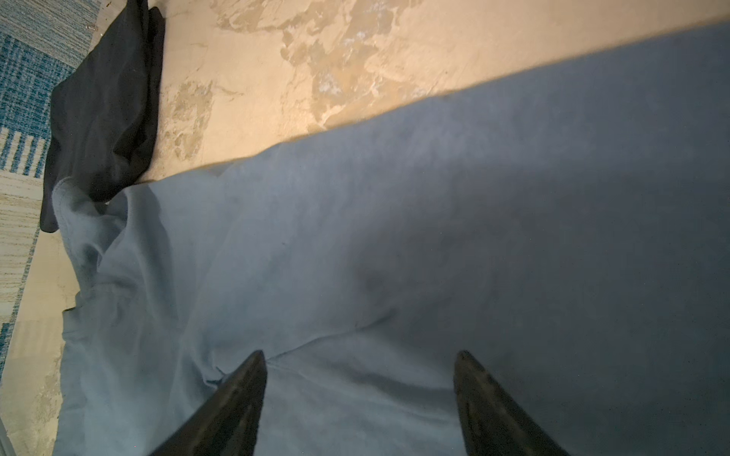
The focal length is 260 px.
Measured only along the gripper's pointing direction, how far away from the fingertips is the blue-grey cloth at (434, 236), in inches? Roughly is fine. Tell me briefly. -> Still 2 inches.
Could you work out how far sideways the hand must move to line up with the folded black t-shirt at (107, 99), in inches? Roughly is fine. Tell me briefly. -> From here, 12 inches left.
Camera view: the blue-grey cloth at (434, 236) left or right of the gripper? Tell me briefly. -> Right.
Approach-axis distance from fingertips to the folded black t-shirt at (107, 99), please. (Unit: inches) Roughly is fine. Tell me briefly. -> About 11 inches along the axis.
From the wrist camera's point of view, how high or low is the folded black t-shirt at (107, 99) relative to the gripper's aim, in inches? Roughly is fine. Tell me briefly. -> 3 inches up in the tool frame.
